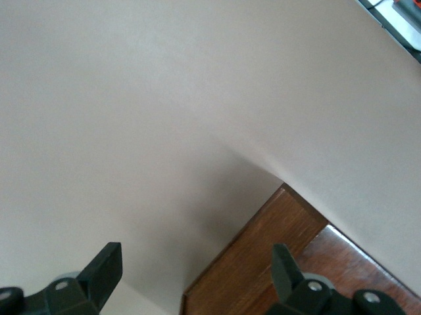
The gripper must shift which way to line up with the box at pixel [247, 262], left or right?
Right
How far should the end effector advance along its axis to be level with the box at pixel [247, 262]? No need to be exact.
Around 27 centimeters
